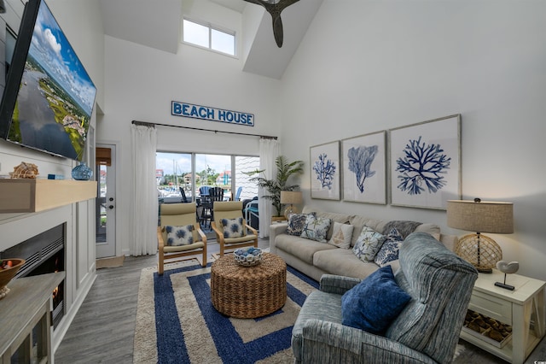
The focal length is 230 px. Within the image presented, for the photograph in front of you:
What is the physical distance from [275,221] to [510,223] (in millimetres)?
3644

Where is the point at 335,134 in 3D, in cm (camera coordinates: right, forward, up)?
(113, 413, 85)

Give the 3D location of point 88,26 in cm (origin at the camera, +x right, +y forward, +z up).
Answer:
(-233, 289, 197)

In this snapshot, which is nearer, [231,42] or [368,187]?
[368,187]

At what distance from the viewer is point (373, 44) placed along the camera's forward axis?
11.3ft

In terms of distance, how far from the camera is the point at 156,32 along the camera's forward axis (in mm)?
4180

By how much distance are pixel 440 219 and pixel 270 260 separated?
6.74 ft

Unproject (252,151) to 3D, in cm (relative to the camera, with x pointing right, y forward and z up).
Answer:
(-49, 541, 71)

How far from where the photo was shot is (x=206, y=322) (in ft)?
7.08

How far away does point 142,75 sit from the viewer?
4324 mm

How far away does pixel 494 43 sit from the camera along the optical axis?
2275 millimetres

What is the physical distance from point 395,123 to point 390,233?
153cm

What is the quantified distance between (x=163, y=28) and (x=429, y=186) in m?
5.00

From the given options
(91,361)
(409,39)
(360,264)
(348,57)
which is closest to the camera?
(91,361)

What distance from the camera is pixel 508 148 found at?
221cm

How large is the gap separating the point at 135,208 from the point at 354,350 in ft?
13.6

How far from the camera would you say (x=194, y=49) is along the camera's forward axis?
479 cm

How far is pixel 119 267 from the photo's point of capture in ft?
11.6

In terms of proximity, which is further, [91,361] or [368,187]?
[368,187]

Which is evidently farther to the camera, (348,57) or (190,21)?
(190,21)

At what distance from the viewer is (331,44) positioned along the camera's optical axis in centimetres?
420

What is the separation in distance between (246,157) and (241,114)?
3.32 ft

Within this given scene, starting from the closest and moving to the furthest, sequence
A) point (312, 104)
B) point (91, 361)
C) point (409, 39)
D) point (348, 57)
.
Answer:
point (91, 361)
point (409, 39)
point (348, 57)
point (312, 104)
